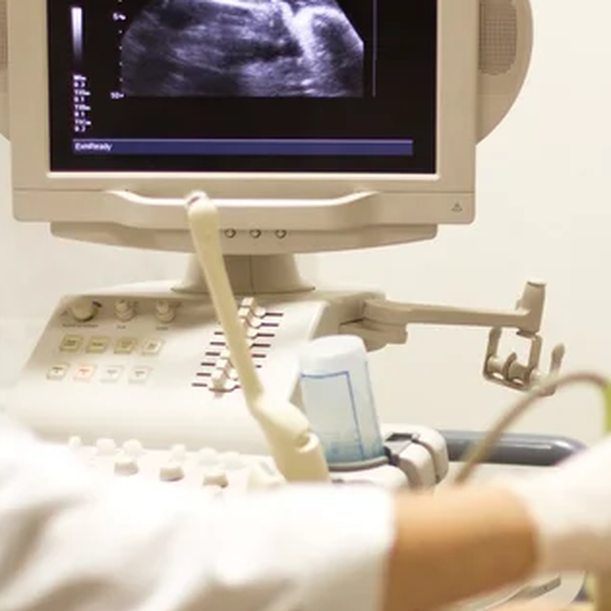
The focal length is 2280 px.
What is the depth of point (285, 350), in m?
1.920
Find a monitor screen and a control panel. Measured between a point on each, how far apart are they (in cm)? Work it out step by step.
Monitor screen: at (242, 28), depth ≈ 196.9 cm
Control panel: at (258, 470), depth ≈ 166.1 cm
Offset across the image ≈ 36.3 cm
Depth offset = 196.9 - 166.1 = 30.8 cm
Distance = sqrt(offset across the image^2 + depth offset^2) = sqrt(36.3^2 + 30.8^2) = 47.6 cm
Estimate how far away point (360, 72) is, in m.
1.973
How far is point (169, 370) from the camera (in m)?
1.938
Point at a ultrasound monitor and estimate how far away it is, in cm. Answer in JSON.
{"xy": [242, 43], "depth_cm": 197.3}
